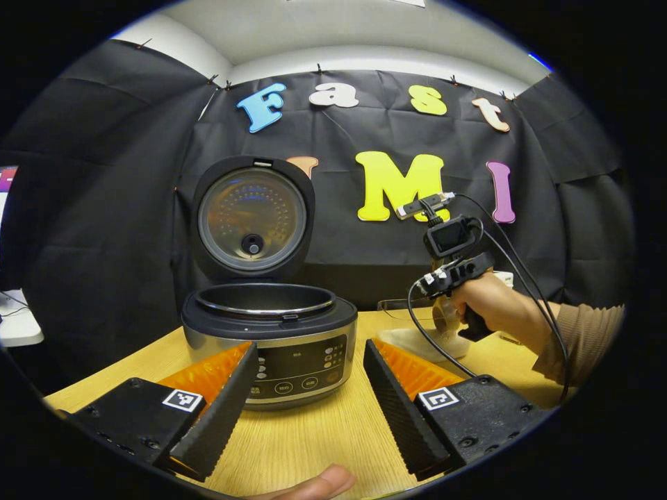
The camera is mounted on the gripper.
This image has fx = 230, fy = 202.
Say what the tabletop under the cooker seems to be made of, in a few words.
Light-coloured wood or wood-look laminate

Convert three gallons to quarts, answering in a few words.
12 quarts

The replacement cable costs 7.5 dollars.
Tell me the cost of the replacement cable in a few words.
7.5 dollars

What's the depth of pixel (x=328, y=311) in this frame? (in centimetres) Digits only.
24.0

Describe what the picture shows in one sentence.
Seen between two gripper jaws, an open rice cooker sits on a table in front of a black backdrop with colourful letters, while a hand on the right holds a device with a camera and cables.

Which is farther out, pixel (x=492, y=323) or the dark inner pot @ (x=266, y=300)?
dark inner pot @ (x=266, y=300)

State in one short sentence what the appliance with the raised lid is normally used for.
It is normally used for cooking rice or other food.

